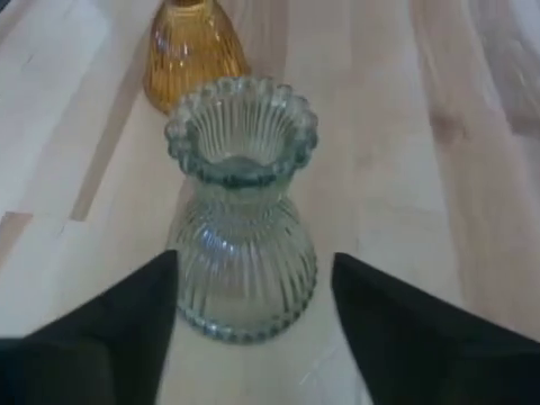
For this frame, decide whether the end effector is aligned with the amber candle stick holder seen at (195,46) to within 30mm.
no
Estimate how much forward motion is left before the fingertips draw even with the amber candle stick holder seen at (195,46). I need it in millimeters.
120mm
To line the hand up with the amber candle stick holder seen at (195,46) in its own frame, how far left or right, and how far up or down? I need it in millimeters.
left 25mm, up 66mm
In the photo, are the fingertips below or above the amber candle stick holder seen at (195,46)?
below
